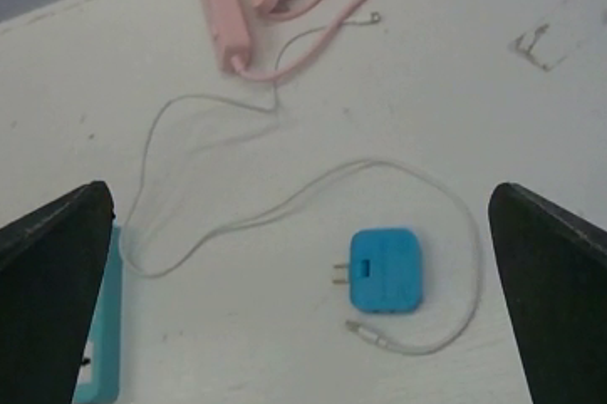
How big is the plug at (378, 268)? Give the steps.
Physical size: about 6.5 cm
Endpoints: (378, 228), (378, 312)
Size in the image = 312 - 228 = 84 px
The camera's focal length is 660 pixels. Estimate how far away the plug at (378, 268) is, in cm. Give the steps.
Depth = focal length * physical size / size in the image = 660 * 6.5 / 84 = 51.1 cm
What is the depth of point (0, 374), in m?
0.10
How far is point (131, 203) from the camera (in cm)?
63.3
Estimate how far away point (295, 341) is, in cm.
52.8
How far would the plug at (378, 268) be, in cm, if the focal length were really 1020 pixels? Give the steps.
Depth = focal length * physical size / size in the image = 1020 * 6.5 / 84 = 78.9 cm
